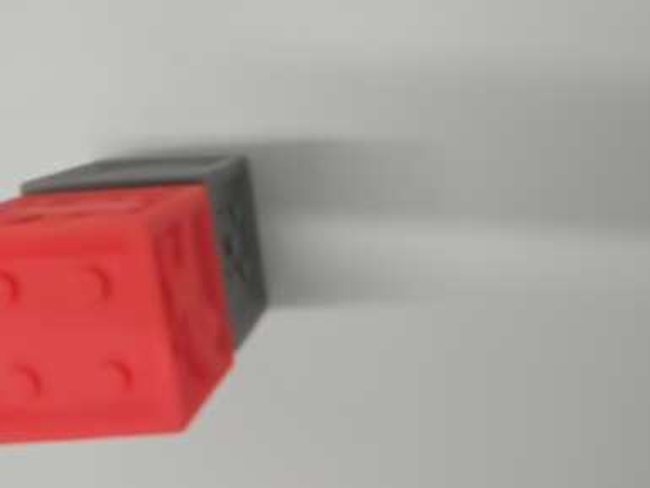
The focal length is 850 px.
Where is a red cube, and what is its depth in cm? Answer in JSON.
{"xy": [81, 303], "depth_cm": 20.4}
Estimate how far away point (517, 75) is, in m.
0.29
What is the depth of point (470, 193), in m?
0.30
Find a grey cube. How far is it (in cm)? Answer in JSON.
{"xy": [223, 173], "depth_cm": 26.9}
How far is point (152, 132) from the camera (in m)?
0.29
